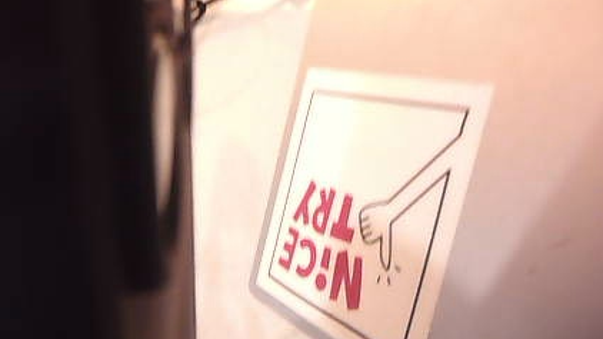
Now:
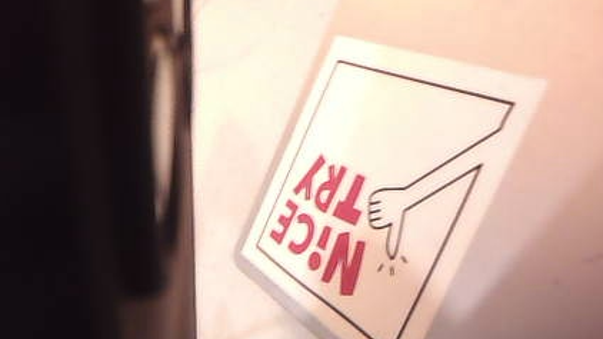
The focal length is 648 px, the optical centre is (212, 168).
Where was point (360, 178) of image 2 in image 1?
[348, 198]
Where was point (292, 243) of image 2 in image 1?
[298, 268]
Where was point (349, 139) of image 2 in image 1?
[333, 163]
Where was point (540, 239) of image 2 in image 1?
[510, 231]
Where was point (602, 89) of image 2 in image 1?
[540, 86]
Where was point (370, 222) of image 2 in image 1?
[363, 238]
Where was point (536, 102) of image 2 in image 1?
[487, 106]
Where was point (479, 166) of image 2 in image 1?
[448, 172]
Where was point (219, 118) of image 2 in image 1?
[220, 158]
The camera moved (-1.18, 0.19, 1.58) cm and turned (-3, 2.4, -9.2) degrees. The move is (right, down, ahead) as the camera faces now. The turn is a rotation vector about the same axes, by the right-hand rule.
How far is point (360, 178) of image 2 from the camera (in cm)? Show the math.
In image 1: (348, 198)
Lens distortion: small
Without the rotation = (348, 198) rotated by (3, -2.4, 9.2) degrees = (316, 183)
Parallax in x = 316 - 360 = -44 px
Pixels from centre = 316 - 212 = 104 px
Depth = (focal length · move right - pixels from centre · move ahead) / parallax = (648 · (-1.18) - 104 · 1.58) / (-44) = (-764.64 - 164.32) / (-44) = -928.96 / (-44) = 21.1 cm
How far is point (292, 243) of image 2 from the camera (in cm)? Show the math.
In image 1: (298, 268)
Lens distortion: small
Without the rotation = (298, 268) rotated by (3, -2.4, 9.2) degrees = (256, 243)
Parallax in x = 256 - 292 = -36 px
Pixels from centre = 256 - 212 = 44 px
Depth = (focal length · move right - pixels from centre · move ahead) / parallax = (648 · (-1.18) - 44 · 1.58) / (-36) = (-764.64 - 69.52) / (-36) = -834.16 / (-36) = 23.2 cm
